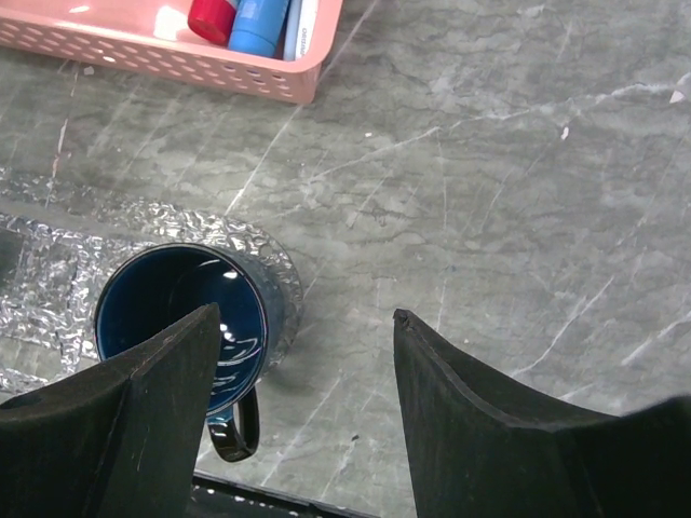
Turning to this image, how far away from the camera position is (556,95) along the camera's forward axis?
0.32m

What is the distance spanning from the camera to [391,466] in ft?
1.04

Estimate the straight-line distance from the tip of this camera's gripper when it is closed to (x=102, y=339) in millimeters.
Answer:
139

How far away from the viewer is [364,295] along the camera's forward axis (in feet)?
1.04

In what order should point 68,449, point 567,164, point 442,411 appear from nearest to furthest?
1. point 68,449
2. point 442,411
3. point 567,164

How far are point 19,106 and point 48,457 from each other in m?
0.35

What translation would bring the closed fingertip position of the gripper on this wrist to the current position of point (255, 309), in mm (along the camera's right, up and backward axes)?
(-46, -15, -156)

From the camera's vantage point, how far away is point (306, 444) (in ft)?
1.04

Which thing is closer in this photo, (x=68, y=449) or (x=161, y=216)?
(x=68, y=449)

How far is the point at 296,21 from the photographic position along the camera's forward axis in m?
0.30

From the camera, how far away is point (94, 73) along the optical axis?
319mm

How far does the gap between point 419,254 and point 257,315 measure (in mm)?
115

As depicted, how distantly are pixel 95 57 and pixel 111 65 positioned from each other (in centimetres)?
1.4

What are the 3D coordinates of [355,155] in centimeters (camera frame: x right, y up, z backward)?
(0.6, 6.9, -31.7)

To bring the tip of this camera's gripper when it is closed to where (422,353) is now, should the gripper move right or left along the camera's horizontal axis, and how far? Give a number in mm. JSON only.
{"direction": "right", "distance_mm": 30}

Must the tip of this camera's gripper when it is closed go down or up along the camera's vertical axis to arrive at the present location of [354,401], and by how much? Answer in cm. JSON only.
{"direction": "down", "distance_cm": 7.8}

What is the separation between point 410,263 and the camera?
31.6cm

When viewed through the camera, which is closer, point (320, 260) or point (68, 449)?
point (68, 449)

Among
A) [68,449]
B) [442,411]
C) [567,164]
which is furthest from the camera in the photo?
[567,164]

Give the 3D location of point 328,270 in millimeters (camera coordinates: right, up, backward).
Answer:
(-12, -8, -317)

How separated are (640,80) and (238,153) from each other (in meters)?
0.27

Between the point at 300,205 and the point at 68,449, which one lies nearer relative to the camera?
the point at 68,449

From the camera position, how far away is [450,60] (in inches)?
12.44

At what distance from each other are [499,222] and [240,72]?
190 mm

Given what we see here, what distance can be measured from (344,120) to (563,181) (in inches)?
5.91

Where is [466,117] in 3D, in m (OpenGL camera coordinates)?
(0.081, 0.095, -0.316)

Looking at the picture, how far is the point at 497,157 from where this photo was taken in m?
0.32
